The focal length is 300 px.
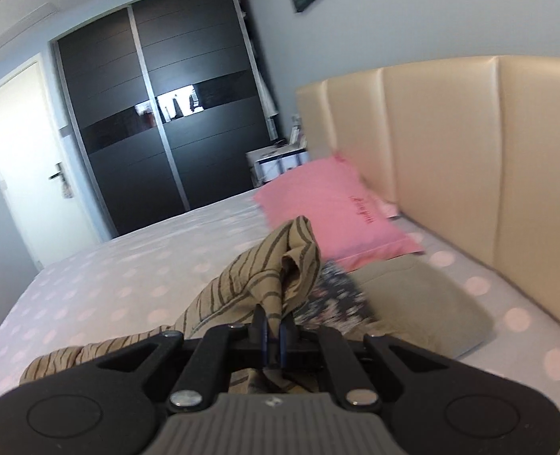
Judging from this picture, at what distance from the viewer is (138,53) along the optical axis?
212.4 cm

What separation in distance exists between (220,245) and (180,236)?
1.124 feet

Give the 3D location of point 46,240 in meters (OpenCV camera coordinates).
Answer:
(-2.166, 0.090, 2.147)

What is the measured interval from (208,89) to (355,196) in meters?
2.018

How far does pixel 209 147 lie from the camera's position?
259.3cm

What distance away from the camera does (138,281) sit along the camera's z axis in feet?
3.847

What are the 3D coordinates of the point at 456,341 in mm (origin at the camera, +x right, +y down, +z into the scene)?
(339, 214, 470)

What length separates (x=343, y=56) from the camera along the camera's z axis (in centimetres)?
114.5

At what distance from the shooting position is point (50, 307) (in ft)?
3.767

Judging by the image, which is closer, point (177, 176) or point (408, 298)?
point (408, 298)

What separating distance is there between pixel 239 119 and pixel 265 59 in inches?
23.49

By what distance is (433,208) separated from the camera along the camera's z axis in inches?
32.01

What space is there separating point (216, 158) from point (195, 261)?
5.379 ft

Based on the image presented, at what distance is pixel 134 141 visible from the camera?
7.802ft

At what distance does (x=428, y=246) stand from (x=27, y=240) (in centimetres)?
309.6

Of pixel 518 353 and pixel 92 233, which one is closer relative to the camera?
pixel 518 353

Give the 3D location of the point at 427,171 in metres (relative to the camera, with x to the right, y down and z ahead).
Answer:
(0.422, -0.164, 0.774)

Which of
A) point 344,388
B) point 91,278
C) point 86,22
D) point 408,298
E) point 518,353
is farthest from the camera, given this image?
point 86,22

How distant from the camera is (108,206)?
97.44 inches

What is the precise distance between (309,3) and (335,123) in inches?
26.67

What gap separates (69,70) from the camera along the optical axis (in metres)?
1.974

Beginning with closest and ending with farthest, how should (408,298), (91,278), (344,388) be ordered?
(344,388)
(408,298)
(91,278)

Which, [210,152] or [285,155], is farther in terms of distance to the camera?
[210,152]
